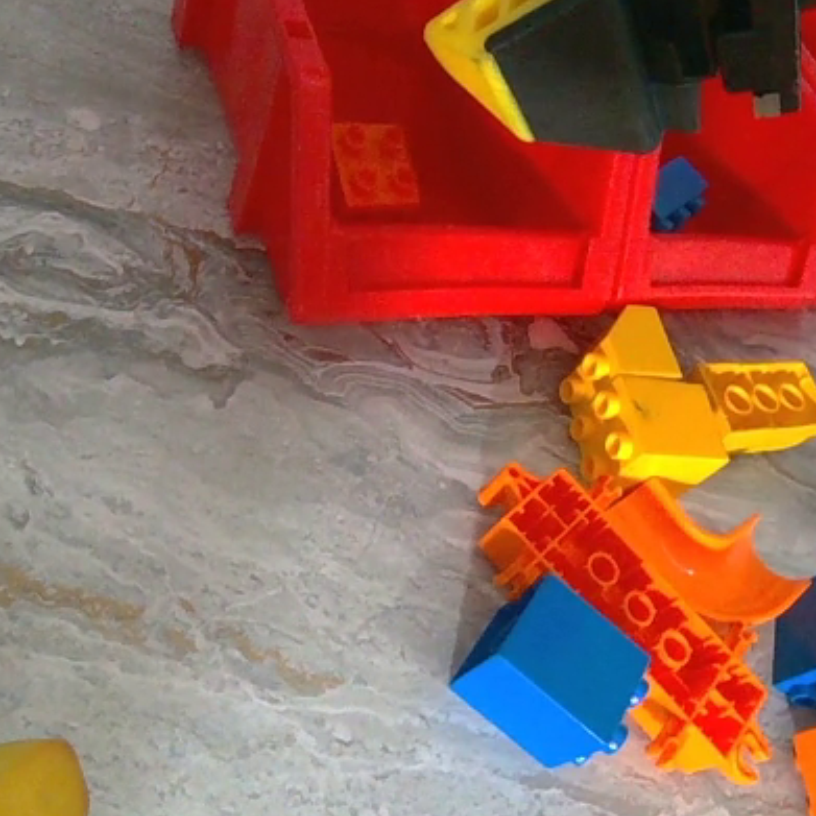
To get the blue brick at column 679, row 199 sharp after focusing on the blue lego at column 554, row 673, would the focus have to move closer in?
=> no
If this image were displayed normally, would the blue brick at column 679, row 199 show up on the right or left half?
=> right
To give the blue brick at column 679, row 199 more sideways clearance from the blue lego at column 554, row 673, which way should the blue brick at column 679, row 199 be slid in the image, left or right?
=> right
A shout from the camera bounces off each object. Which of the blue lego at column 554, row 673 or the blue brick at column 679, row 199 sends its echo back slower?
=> the blue brick
